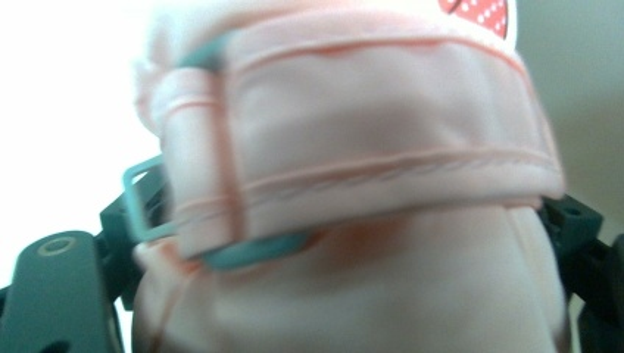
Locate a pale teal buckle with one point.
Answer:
[147, 202]

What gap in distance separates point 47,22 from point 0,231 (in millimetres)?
103

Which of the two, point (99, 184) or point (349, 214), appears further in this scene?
point (99, 184)

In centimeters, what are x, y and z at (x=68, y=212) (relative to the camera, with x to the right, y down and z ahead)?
(-11.8, 1.7, 15.3)

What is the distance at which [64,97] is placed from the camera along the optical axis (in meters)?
0.155

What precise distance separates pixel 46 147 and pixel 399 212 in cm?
17.5

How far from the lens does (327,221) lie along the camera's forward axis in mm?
62

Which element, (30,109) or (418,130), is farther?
(30,109)

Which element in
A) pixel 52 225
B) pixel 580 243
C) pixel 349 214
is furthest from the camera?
pixel 52 225

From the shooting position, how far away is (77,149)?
154mm

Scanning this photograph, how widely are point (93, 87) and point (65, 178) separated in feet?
0.153

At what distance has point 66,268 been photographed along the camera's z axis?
0.068 metres

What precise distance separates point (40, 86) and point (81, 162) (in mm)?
43

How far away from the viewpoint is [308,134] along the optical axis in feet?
0.212

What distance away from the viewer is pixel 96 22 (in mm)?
154

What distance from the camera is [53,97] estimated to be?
155mm

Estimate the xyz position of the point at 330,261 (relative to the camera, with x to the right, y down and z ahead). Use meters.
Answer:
(0.003, 0.016, 0.061)

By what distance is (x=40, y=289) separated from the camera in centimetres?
6.2
